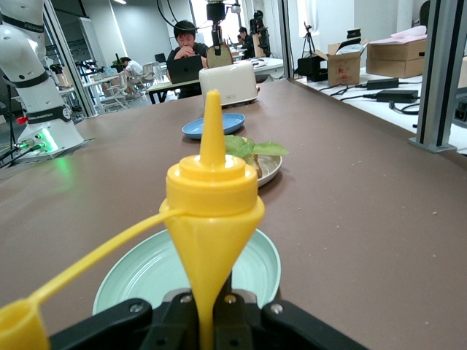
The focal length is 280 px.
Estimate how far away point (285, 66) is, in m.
1.590
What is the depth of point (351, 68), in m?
1.210
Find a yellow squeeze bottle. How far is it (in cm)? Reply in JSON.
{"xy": [211, 185], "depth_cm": 10.8}
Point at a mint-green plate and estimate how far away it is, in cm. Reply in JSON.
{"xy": [149, 271], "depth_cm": 34.3}
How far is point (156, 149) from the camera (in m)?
0.837
